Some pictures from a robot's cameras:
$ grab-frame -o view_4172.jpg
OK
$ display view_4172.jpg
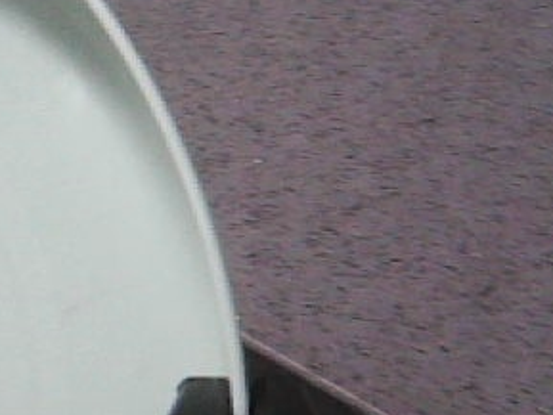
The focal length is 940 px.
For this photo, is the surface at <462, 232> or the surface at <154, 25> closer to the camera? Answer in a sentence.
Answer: The surface at <462, 232> is nearer.
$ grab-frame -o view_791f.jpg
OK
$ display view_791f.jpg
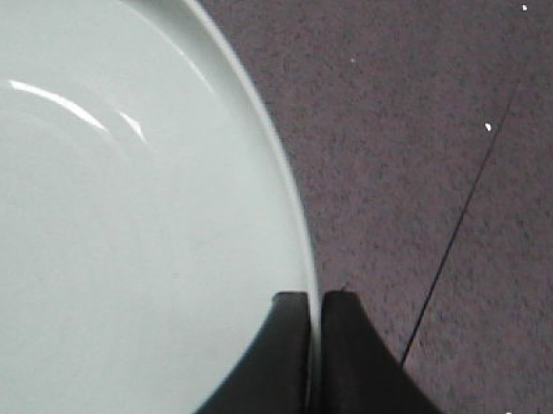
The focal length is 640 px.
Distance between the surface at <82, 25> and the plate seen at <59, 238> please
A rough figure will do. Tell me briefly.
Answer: Around 5 cm.
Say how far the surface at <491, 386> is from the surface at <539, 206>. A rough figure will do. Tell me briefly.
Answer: Best guess: 16 cm.
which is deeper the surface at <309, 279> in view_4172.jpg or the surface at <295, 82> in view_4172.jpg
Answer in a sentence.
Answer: The surface at <295, 82> in view_4172.jpg is further.
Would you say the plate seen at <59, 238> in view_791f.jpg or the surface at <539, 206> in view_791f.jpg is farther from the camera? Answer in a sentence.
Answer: The surface at <539, 206> in view_791f.jpg lies farther out.
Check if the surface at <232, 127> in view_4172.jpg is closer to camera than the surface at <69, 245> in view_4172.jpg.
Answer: Nope.
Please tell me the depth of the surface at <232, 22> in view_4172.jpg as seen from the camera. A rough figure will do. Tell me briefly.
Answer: Around 48 cm.
